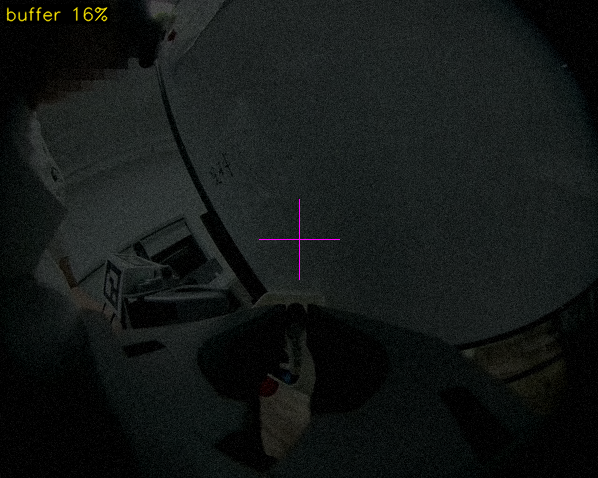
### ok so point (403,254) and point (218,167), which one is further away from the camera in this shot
point (218,167)

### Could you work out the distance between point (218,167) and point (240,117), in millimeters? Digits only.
69

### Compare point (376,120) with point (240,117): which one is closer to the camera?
point (376,120)

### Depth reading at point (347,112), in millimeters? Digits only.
72

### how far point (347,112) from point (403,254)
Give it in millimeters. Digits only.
112

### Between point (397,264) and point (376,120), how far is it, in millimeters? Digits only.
109

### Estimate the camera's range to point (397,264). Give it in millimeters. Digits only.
104

